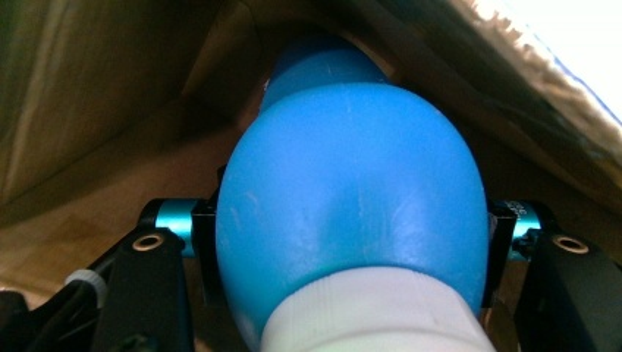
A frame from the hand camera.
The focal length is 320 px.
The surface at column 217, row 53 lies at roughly 20.2 centimetres from the camera.
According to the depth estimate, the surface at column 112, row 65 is 9.2 centimetres from the camera.
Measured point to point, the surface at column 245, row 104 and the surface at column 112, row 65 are 12.4 centimetres apart.
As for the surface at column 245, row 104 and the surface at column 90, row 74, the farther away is the surface at column 245, row 104.
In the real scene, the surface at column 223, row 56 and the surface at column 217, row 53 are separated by 0.4 centimetres, point to point.
